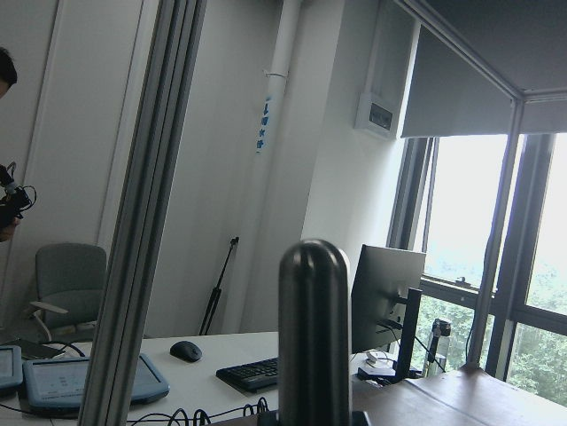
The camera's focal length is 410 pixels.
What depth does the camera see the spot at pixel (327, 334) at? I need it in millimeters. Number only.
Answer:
114
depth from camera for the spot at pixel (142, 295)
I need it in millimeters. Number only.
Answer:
601
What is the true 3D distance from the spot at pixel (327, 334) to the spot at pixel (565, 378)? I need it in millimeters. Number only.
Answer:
2929
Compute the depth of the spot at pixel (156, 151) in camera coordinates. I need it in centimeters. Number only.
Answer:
59.2
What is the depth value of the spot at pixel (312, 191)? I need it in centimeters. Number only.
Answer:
253.2
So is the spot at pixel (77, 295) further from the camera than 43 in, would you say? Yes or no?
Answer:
yes
